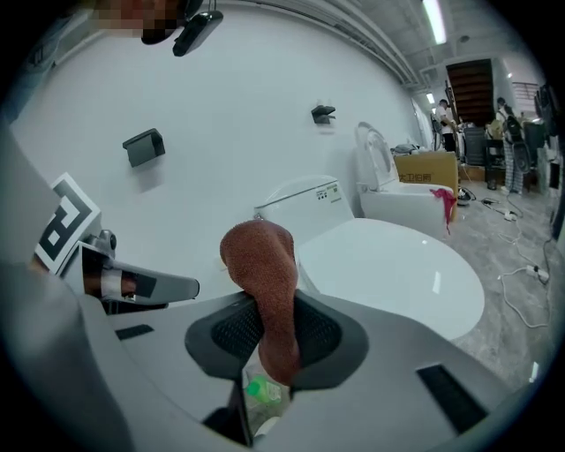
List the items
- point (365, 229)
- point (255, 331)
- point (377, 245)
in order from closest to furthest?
1. point (255, 331)
2. point (377, 245)
3. point (365, 229)

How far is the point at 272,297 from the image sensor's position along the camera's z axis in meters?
0.082

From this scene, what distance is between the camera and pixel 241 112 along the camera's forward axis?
0.611 metres

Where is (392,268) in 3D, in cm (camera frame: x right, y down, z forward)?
(23.1, 9.3, 22.3)

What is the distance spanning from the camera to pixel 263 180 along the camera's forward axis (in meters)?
0.739

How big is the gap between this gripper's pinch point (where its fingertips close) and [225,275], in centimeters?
73.1

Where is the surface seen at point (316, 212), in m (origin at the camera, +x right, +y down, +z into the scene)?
(0.140, -0.049, 0.523)

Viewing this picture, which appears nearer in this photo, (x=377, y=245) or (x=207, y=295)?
(x=377, y=245)

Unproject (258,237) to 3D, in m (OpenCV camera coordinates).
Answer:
(-0.016, 0.009, 0.091)

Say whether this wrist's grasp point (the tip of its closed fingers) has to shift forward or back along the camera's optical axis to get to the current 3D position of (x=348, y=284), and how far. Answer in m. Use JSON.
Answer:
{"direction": "forward", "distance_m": 0.126}

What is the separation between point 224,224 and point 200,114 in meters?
0.617

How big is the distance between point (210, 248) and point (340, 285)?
0.656m

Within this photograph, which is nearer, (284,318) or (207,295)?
(284,318)

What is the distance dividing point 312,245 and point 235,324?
348mm

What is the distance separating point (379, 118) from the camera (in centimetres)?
117.6

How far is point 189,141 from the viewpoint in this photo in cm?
52.8

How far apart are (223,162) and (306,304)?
0.739 m

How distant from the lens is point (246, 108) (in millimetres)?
616

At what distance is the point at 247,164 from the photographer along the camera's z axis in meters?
0.684

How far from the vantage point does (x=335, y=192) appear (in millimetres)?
538

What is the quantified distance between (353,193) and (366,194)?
17.8 centimetres

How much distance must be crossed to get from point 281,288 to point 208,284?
79.2 centimetres

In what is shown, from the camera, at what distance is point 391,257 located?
0.251 metres

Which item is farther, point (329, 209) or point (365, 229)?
point (329, 209)

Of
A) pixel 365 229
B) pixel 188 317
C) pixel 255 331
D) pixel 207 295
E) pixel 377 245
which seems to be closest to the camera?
pixel 188 317

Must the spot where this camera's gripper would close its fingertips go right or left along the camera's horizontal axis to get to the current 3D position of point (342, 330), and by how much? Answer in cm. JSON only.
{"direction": "right", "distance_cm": 3.5}

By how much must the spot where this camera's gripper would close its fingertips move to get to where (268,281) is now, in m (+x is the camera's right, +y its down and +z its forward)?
(-0.002, -0.015, -0.021)
